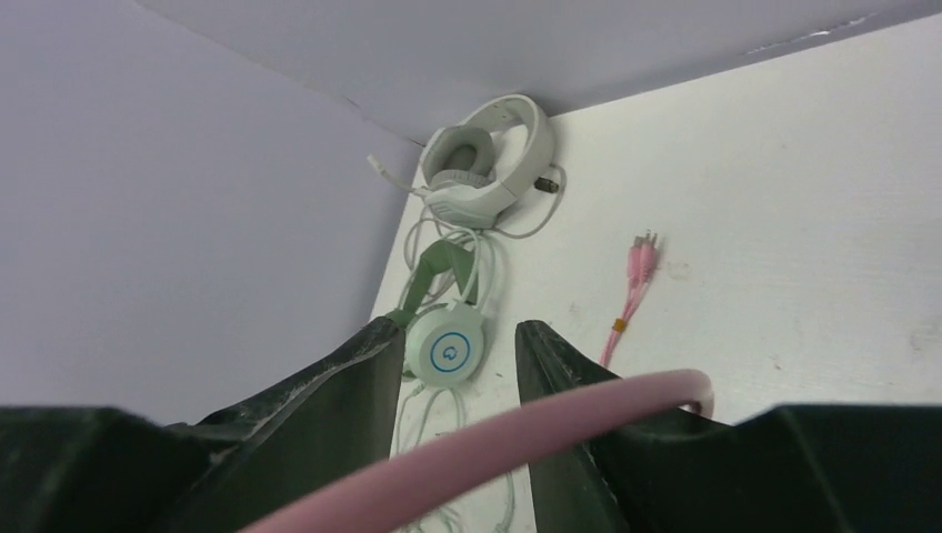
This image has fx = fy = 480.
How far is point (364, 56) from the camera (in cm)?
68.6
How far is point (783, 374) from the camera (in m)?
0.349
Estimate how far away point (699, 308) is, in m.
0.415
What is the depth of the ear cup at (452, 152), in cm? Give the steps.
Physical span ≈ 10.5 cm
Edge pixels: (423, 158), (493, 146)
Apparent span = sqrt((493 - 423)^2 + (158 - 146)^2) = 71 px
Distance = focal length * physical span / apparent span = 480 * 10.5 / 71 = 71.0 cm
